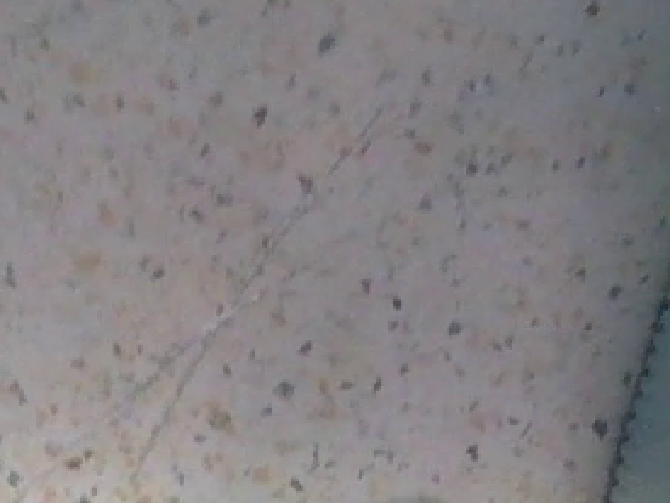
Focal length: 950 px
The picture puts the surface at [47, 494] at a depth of eighteen centimetres.
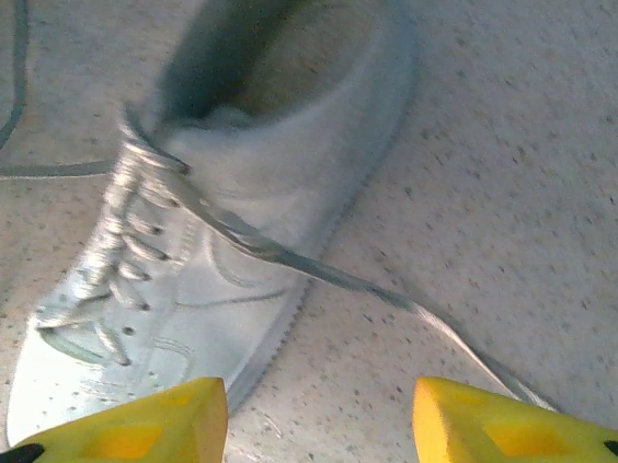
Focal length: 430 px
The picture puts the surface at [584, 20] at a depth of twenty-two centimetres.
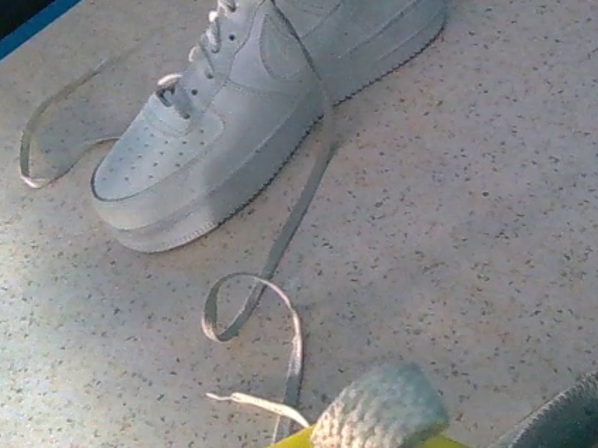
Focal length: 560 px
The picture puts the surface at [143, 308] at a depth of thirty-six centimetres.
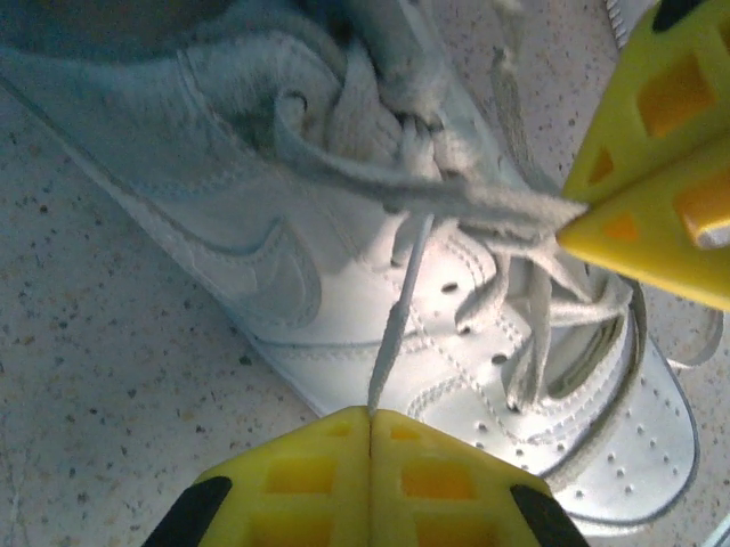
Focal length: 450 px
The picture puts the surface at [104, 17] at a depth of seven centimetres.
